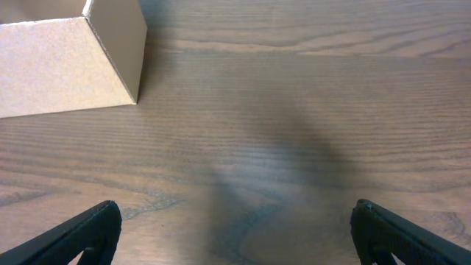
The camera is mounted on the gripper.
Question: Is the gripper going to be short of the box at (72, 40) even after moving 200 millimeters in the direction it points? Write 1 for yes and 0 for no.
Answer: 0

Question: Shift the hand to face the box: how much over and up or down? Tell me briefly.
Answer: Approximately 123 millimeters left and 59 millimeters up.

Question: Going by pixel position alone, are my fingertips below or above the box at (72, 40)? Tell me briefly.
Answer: In the picture, the fingertips are below the box at (72, 40).

